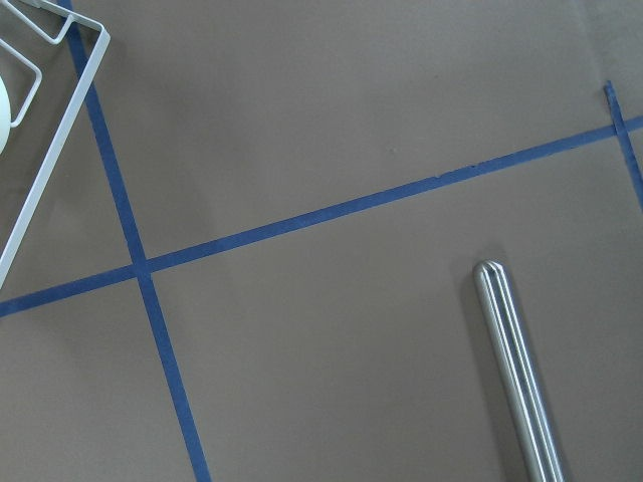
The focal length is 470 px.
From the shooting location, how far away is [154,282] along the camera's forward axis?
1.116 feet

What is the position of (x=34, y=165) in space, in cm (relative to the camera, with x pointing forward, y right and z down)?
(33.4, -20.6, -5.6)

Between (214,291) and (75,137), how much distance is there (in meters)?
0.151

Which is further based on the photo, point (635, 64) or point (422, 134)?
point (635, 64)

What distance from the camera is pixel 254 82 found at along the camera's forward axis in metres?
0.358

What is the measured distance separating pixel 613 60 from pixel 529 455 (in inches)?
13.10

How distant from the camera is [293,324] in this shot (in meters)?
0.350

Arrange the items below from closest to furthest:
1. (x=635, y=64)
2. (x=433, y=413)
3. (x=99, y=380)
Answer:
(x=99, y=380) → (x=433, y=413) → (x=635, y=64)

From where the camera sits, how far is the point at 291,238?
0.354m

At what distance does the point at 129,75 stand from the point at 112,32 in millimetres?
35

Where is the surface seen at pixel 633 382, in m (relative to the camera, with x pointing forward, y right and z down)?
(0.379, 0.254, 0.113)

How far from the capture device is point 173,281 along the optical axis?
342 mm

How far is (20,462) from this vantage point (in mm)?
322

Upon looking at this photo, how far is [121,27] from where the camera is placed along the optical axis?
1.143ft

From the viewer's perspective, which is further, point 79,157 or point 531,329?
point 531,329

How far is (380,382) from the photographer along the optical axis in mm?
355

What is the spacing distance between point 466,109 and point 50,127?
1.036 feet

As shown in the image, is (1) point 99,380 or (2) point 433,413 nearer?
(1) point 99,380

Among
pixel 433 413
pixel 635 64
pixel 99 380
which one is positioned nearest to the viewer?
pixel 99 380

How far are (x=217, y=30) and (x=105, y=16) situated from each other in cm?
8.2

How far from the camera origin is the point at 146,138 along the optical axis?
345mm

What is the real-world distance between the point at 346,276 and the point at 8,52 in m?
0.294

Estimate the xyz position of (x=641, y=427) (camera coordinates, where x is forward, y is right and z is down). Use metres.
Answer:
(0.378, 0.260, 0.150)
